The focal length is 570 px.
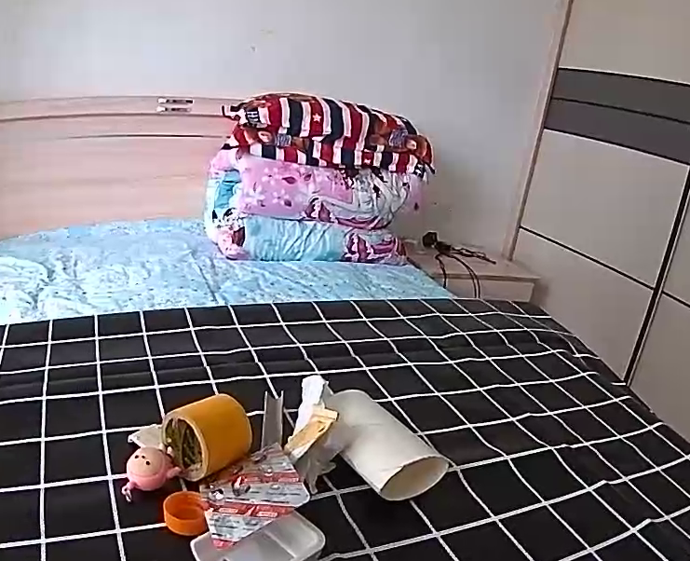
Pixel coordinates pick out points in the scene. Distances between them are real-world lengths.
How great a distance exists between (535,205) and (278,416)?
228.5 cm

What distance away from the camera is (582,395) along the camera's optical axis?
0.54m

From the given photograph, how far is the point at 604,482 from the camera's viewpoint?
1.300 feet

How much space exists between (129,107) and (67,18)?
420 millimetres

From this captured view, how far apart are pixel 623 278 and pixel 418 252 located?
805 millimetres

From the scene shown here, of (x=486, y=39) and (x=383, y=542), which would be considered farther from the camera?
(x=486, y=39)

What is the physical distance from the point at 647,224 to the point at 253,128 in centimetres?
141.6

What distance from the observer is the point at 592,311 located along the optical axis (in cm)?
214.4

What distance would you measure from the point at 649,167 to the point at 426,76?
924 mm

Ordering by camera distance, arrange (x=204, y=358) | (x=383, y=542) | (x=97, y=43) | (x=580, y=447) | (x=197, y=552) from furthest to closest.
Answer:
1. (x=97, y=43)
2. (x=204, y=358)
3. (x=580, y=447)
4. (x=383, y=542)
5. (x=197, y=552)

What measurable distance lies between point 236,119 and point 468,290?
1.05 m

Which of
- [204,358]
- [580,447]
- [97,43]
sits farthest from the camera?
[97,43]

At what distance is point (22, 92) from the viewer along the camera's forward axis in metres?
1.67

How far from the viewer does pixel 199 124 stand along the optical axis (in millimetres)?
1935

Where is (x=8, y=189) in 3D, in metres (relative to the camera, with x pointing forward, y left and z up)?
(1.736, 1.166, 0.377)

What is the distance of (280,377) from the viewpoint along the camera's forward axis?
48.8 cm

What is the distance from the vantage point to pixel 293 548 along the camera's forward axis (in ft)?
0.92

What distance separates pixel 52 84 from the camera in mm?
1702

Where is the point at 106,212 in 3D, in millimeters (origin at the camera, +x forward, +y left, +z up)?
(1913, 846, 273)

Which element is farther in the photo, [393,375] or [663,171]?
[663,171]

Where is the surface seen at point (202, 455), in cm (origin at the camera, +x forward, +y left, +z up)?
(35.6, 9.6, -11.0)

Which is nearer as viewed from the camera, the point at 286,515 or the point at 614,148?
the point at 286,515

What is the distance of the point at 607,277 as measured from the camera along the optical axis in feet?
6.82
